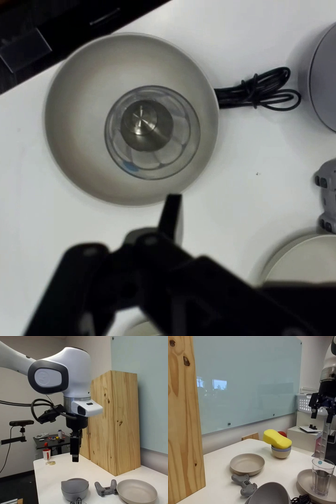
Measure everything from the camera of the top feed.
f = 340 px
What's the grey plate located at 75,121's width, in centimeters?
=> Roughly 22.2 cm.
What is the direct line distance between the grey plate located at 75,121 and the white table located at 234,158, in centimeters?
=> Roughly 23.8 cm.
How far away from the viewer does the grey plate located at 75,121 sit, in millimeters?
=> Roughly 449 mm.
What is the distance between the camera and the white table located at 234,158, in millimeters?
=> Roughly 542 mm.
